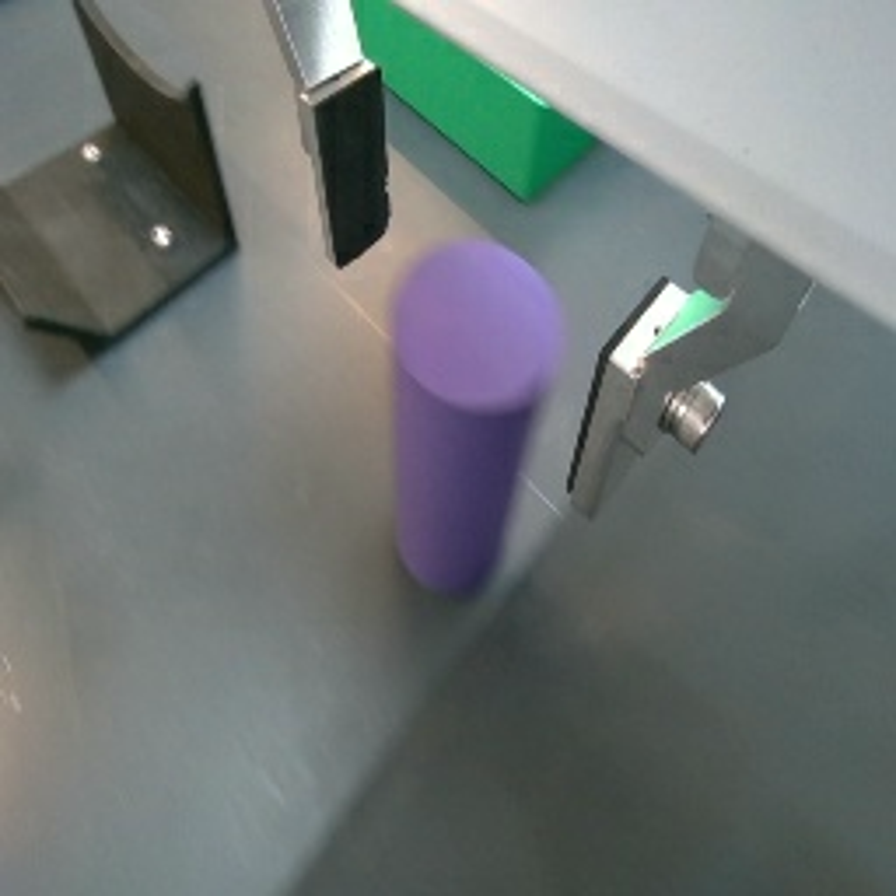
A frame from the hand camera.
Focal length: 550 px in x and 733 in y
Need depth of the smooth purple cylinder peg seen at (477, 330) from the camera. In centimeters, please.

I'd estimate 15.7 centimeters.

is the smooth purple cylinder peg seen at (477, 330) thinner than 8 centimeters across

Yes

